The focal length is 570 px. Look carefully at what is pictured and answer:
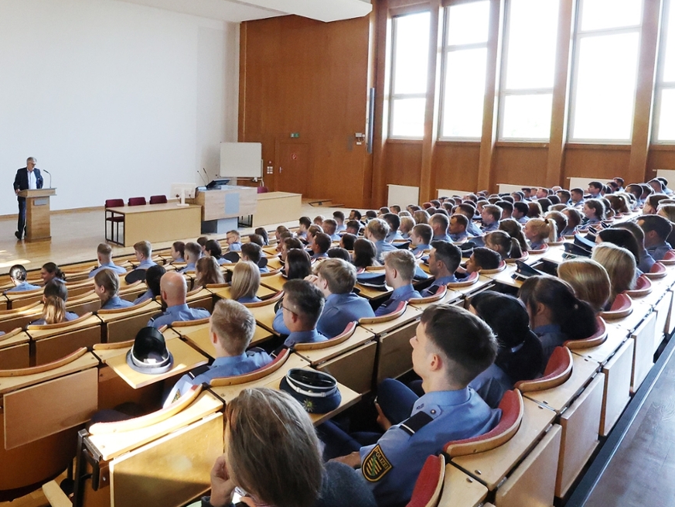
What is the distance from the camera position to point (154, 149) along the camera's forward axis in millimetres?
13538

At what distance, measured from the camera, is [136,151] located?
13199 mm

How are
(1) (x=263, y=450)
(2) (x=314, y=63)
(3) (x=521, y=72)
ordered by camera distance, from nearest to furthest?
(1) (x=263, y=450)
(3) (x=521, y=72)
(2) (x=314, y=63)

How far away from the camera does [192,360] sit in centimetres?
256

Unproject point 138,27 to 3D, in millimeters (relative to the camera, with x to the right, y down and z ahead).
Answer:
(-4499, -5087, 12714)

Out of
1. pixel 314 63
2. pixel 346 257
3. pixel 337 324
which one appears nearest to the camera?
pixel 337 324

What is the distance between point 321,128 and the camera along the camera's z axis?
14.3m

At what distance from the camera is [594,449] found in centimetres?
238

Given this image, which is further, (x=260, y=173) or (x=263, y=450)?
(x=260, y=173)

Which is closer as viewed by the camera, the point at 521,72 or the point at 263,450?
the point at 263,450

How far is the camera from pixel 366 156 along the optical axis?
1382cm

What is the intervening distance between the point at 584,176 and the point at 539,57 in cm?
259

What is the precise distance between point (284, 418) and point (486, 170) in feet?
38.5

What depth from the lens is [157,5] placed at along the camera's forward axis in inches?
504

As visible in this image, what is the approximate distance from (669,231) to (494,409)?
11.0 ft

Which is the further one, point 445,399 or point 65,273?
point 65,273

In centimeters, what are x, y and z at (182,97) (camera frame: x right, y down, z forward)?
(-382, -384, 1396)

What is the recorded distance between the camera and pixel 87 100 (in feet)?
39.7

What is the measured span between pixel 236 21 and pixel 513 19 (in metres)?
6.99

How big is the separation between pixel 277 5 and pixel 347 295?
10.3m

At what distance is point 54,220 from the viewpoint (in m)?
11.1

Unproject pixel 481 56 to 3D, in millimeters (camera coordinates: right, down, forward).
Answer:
(3093, -4249, 12393)

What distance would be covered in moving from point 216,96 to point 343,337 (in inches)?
525
